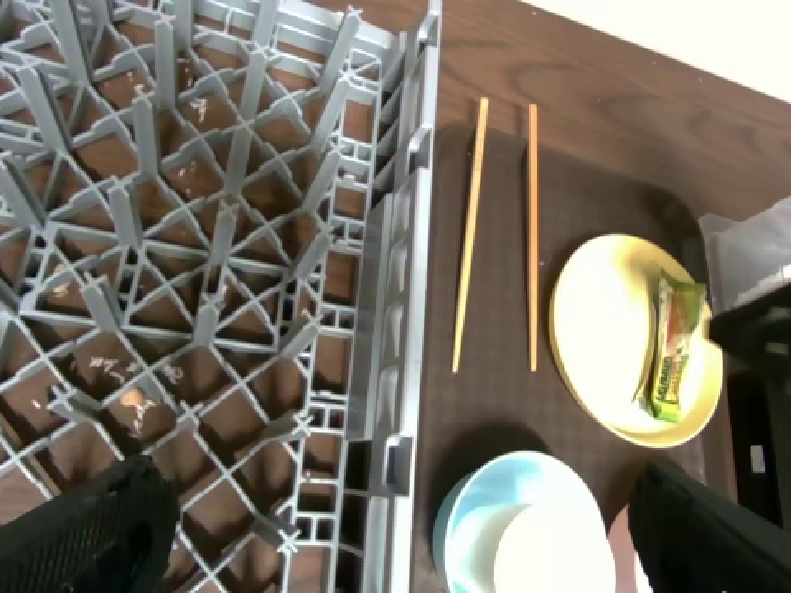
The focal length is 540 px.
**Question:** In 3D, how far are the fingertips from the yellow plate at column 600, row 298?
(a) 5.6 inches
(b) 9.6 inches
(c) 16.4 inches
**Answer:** (c) 16.4 inches

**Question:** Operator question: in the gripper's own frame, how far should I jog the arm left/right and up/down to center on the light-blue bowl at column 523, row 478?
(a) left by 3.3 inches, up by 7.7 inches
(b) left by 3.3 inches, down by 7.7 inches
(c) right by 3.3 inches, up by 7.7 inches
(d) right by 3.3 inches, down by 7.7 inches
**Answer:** (d) right by 3.3 inches, down by 7.7 inches

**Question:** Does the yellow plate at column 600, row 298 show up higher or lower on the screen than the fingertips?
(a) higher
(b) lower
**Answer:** (a) higher

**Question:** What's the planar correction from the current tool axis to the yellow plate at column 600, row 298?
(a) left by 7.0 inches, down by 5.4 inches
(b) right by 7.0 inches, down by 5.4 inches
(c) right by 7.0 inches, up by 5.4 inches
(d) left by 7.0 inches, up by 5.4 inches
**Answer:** (b) right by 7.0 inches, down by 5.4 inches

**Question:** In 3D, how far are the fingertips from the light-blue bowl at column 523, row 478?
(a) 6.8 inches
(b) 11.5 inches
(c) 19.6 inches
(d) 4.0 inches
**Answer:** (b) 11.5 inches

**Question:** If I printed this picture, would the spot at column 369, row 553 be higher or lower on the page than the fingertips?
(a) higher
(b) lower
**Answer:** (b) lower

